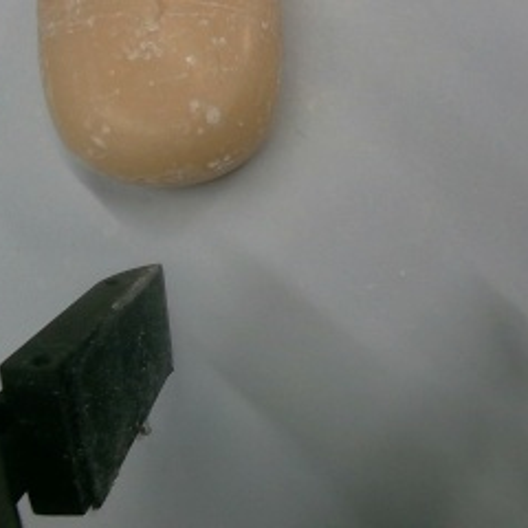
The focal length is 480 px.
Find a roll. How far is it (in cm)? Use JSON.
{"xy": [161, 84], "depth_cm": 10.1}
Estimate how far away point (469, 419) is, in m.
0.11
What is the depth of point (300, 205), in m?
0.12
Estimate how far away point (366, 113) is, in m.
0.13
